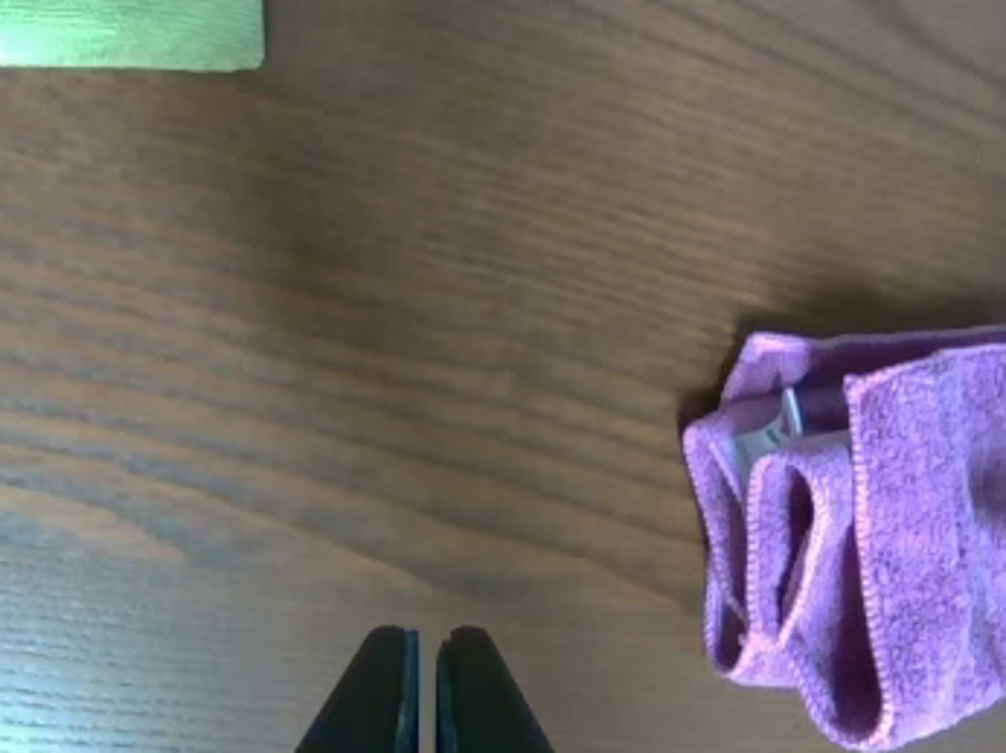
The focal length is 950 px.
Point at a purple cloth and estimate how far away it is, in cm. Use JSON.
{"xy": [876, 527], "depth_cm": 27.2}
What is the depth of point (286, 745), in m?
0.275
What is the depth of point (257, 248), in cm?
28.6
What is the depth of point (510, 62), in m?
0.315
